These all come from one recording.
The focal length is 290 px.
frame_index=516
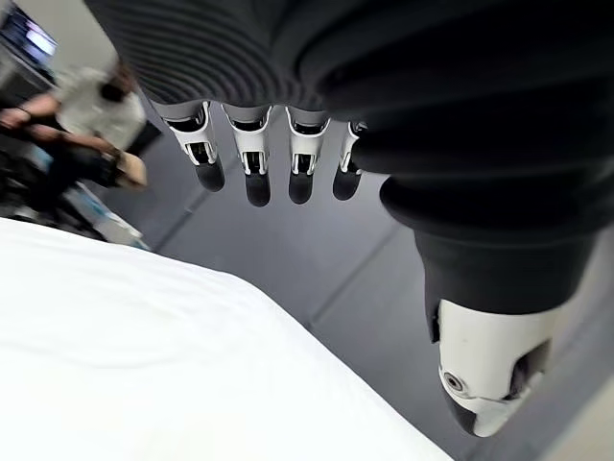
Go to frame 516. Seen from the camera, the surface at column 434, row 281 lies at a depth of 9.0cm.
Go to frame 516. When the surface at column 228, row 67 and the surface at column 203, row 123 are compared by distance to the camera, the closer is the surface at column 228, row 67.
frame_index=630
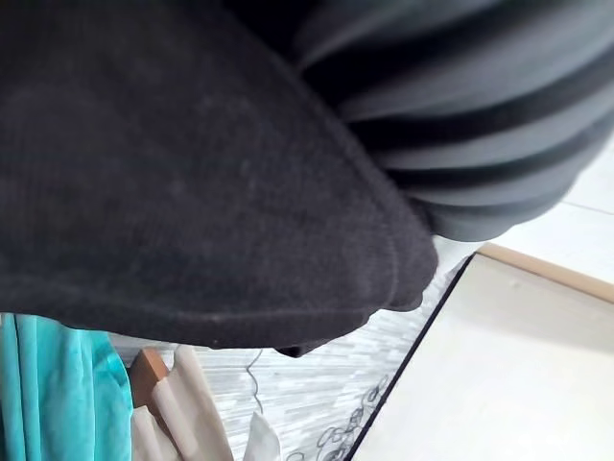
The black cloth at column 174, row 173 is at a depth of 6.0cm.
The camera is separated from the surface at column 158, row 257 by 6.2cm.
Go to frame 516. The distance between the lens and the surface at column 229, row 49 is 7.2cm.
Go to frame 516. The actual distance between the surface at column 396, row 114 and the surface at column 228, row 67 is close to 4.8cm.
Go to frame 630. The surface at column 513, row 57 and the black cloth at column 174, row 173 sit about 6.4cm from each other.
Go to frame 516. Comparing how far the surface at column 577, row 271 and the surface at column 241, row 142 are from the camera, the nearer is the surface at column 577, row 271.
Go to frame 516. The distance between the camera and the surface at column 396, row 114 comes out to 6.6cm.
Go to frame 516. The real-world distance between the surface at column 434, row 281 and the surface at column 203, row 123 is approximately 12.8cm.
